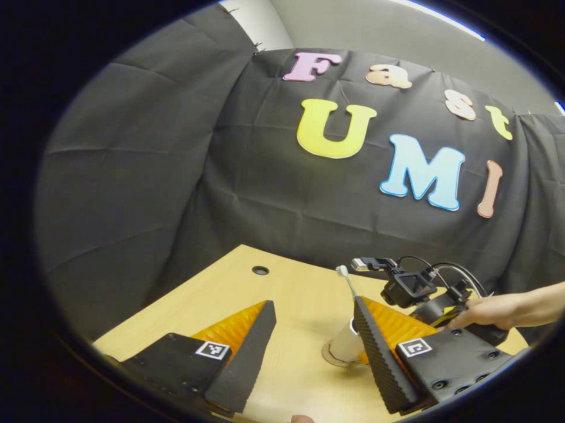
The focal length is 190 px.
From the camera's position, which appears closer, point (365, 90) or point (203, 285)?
point (203, 285)

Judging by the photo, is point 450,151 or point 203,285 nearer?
point 203,285

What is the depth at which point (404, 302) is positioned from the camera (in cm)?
22.8

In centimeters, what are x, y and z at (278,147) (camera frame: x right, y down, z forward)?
(-2.8, -36.1, 89.3)

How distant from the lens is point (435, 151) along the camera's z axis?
682 millimetres

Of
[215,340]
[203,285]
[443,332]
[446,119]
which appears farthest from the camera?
[446,119]

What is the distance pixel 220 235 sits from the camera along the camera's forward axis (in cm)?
100.1

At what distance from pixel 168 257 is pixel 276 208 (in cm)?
71.2

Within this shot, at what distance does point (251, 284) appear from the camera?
0.550 meters

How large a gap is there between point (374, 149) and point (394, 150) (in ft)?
0.332

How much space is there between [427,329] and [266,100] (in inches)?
46.45

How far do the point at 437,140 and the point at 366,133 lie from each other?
0.412m

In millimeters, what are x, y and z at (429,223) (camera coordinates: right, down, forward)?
(709, 64, 712)

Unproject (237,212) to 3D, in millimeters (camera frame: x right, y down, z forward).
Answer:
(-236, 8, 965)

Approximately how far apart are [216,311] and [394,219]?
2.712ft

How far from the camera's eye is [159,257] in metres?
0.838

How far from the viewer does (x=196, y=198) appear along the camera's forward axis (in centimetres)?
102.2

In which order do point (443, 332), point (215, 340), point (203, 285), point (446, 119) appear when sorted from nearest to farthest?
point (443, 332), point (215, 340), point (203, 285), point (446, 119)

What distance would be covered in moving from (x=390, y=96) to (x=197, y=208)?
1.308 metres

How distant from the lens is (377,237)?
79.7 centimetres

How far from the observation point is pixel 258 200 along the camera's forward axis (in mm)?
933

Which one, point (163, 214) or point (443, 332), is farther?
point (163, 214)

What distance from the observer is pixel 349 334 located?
0.852ft
